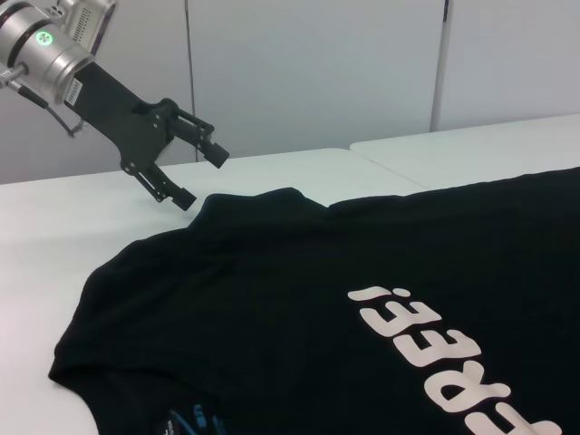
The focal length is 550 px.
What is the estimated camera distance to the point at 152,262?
1.568 ft

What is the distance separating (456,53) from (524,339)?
0.65m

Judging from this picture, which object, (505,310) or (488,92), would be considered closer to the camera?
(505,310)

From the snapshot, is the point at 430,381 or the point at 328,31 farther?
the point at 328,31

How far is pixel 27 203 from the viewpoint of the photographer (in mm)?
608

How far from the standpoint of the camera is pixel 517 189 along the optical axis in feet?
2.17

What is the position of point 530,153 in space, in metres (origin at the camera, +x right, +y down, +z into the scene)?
(0.341, -0.095, 0.803)

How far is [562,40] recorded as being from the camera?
957 millimetres

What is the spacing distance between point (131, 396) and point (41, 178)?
617 mm

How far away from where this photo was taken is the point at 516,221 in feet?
1.89

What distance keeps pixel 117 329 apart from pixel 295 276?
14.7cm

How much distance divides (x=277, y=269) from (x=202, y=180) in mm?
255

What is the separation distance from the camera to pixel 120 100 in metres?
0.48

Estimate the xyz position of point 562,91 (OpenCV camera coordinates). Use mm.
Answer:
(482, -230, 1002)

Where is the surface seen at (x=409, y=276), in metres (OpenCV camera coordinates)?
(0.096, 0.049, 0.466)

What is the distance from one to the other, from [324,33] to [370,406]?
0.66 metres

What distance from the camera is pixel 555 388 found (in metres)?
0.34

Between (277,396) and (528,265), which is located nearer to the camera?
(277,396)

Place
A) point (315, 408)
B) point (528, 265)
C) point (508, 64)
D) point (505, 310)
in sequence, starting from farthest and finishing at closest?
1. point (508, 64)
2. point (528, 265)
3. point (505, 310)
4. point (315, 408)

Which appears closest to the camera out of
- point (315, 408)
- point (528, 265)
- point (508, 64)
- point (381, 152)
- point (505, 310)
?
point (315, 408)

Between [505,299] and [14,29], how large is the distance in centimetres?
44.8

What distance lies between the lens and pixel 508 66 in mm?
950

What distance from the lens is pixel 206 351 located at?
1.210ft
